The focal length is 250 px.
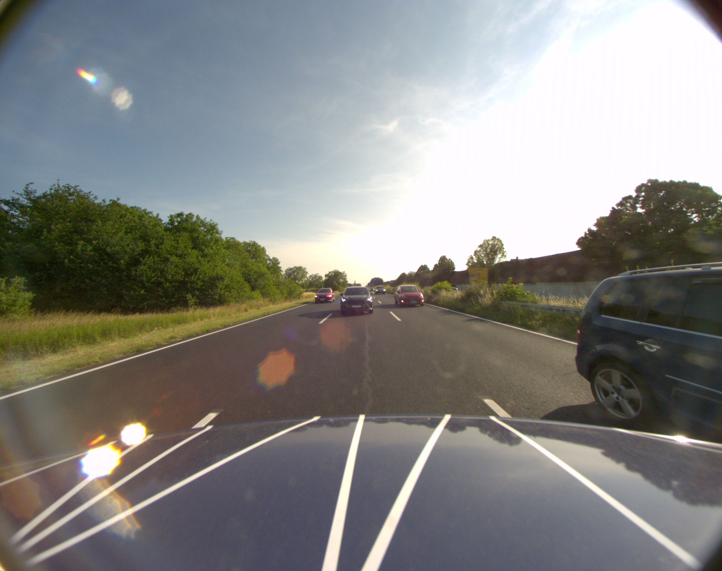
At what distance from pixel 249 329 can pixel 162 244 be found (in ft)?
69.1

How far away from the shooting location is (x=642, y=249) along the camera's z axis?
2118 centimetres

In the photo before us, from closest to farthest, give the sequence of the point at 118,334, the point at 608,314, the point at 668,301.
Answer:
the point at 668,301, the point at 608,314, the point at 118,334

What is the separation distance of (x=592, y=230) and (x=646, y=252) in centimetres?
422

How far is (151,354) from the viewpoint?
23.0 feet

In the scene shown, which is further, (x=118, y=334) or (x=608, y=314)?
(x=118, y=334)

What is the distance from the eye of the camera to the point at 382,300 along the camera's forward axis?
2844cm

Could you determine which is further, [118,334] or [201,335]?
[118,334]

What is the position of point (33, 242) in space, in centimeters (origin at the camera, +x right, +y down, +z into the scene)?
(-2890, -406, 2225)

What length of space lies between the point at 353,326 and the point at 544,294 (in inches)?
302

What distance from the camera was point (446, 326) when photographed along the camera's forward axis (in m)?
9.84

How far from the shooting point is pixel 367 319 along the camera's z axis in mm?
12596

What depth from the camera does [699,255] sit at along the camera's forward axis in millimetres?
19599

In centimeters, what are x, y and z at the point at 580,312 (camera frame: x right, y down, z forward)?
(277, 31, 322)

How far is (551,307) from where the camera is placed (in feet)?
12.1

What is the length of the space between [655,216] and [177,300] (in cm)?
4034

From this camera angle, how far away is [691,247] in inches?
848

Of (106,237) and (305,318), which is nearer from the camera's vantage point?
(305,318)

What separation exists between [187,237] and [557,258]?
156 feet

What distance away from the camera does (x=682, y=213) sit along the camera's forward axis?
19516mm

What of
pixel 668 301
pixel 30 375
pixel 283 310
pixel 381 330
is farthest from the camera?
pixel 283 310

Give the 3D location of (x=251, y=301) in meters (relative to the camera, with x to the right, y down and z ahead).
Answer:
(-10.84, 1.30, 24.80)

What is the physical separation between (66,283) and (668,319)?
38.5 metres
